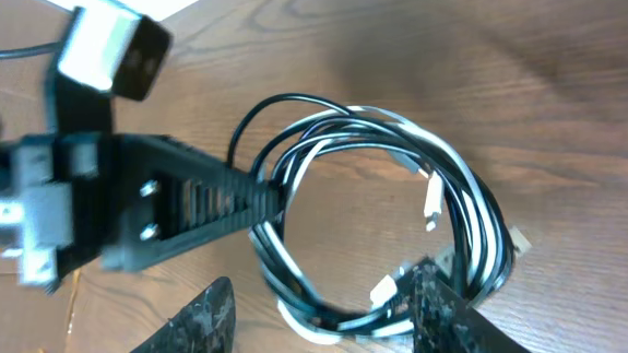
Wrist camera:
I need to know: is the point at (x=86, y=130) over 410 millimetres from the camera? No
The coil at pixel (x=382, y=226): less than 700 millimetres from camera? Yes
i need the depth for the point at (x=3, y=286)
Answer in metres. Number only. 0.768
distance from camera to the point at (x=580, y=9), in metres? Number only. 0.280
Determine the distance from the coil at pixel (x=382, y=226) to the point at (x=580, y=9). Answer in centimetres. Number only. 24.4
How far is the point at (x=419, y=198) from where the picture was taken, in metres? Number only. 0.337
